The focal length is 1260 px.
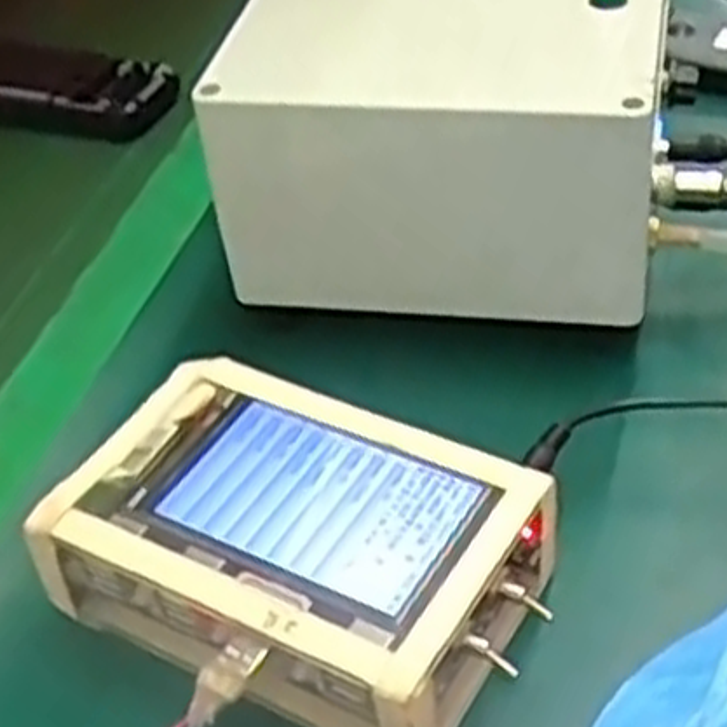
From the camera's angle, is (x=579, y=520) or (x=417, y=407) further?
(x=417, y=407)

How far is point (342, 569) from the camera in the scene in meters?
0.36

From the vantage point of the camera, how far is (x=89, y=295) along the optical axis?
52.3 cm

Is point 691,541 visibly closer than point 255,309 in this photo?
Yes

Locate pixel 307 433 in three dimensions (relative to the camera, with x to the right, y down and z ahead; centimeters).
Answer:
(-1.8, 2.2, 40.4)

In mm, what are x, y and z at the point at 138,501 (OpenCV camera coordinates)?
(-69, 42, 395)

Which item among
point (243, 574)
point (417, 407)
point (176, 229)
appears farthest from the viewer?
point (176, 229)

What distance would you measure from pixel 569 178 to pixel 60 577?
20.9cm

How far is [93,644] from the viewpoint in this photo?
39.8 cm

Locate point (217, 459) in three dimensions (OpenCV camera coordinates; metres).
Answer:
(-0.046, 0.030, 0.401)

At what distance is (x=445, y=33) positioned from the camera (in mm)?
532

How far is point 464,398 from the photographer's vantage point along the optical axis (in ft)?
1.55

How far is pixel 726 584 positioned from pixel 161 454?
19.0 centimetres

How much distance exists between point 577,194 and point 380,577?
0.15 meters

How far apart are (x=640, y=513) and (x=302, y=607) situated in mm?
133

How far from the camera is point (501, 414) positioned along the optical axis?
46.8 centimetres

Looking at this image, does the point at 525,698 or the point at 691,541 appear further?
the point at 691,541

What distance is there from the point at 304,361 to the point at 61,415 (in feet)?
0.30

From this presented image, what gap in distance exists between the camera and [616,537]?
419 millimetres

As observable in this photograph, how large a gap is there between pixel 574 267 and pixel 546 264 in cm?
1.0

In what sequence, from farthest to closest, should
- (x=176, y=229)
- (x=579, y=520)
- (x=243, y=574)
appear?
(x=176, y=229) → (x=579, y=520) → (x=243, y=574)

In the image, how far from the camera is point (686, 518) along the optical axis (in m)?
0.43

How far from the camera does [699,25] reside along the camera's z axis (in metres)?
0.63
